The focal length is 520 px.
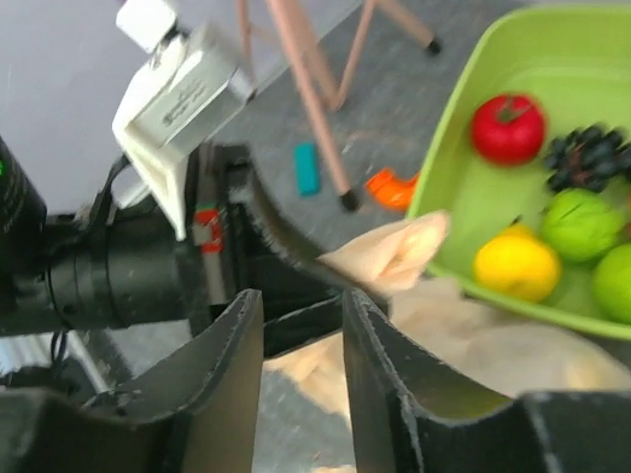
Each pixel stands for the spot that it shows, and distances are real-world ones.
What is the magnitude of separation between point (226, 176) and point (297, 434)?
0.379 meters

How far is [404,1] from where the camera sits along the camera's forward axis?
0.769 metres

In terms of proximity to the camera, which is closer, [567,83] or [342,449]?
[342,449]

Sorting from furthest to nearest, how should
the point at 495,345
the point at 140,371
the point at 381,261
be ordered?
1. the point at 140,371
2. the point at 495,345
3. the point at 381,261

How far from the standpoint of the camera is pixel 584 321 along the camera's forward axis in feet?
1.382

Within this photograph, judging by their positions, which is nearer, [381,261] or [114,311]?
[114,311]

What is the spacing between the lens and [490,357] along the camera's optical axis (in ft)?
1.236

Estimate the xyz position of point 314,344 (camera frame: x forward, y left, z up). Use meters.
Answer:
(0.278, 0.001, -0.058)

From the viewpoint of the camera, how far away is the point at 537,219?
553 mm

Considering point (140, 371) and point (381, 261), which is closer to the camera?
point (381, 261)

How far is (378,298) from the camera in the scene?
27.1cm

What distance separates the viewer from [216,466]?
69 mm

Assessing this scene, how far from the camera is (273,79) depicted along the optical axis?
0.774 meters

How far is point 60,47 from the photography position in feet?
2.005

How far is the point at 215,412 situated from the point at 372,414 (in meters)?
0.026

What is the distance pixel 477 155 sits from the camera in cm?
60.5

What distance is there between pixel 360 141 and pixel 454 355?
36.1 cm

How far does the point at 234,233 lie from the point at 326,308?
2.87 inches

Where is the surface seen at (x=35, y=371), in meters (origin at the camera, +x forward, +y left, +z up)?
(0.526, 0.287, -0.138)

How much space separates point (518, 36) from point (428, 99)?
0.410 feet

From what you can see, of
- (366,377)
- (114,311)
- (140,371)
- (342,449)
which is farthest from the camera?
(140,371)

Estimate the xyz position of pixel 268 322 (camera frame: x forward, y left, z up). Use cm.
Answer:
(25.9, 2.4, -4.3)

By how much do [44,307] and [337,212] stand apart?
44.0 centimetres
